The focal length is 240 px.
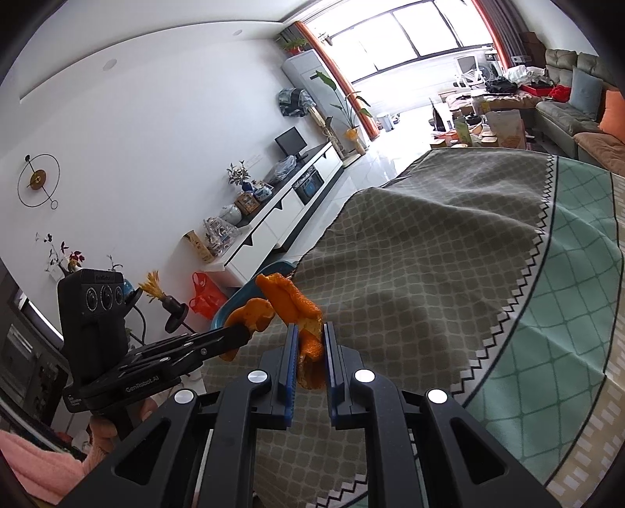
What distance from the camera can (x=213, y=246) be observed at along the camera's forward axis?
163.1 cm

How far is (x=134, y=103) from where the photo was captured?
118.3 centimetres

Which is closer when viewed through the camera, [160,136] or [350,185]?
[160,136]

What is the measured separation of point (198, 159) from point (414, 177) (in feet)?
6.237

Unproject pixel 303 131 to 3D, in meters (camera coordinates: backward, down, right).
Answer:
(-2.602, -1.685, -0.067)

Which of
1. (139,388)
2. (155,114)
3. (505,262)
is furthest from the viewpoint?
(155,114)

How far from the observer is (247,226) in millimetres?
1679

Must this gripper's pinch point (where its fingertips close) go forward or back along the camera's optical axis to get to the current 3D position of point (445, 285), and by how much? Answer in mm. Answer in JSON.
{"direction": "forward", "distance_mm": 21}

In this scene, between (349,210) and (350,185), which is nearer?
(349,210)

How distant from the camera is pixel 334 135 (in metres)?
2.716

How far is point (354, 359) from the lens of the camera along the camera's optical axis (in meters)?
0.090

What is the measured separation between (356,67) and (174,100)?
3.467 metres

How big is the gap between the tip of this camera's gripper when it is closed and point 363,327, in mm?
52

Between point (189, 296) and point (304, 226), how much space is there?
111.1cm

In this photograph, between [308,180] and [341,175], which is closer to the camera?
[308,180]

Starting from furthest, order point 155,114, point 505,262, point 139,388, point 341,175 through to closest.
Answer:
1. point 341,175
2. point 155,114
3. point 505,262
4. point 139,388

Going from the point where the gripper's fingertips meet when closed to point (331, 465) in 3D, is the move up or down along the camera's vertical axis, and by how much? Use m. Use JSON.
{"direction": "down", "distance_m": 0.080}

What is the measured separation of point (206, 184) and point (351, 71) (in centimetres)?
369.3

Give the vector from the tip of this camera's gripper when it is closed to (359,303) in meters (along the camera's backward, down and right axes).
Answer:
(-0.048, -0.010, 0.037)

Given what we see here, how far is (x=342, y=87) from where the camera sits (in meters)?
2.554

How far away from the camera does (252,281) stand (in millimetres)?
454

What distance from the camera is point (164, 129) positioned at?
142.4 centimetres

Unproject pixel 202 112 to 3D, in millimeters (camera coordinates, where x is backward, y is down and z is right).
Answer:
(-1661, -1405, -953)

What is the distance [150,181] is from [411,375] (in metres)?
1.882

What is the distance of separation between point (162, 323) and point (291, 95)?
2.732 meters

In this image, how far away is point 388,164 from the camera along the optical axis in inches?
84.98

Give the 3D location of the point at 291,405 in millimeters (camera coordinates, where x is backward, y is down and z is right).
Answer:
(-71, 46, -6)
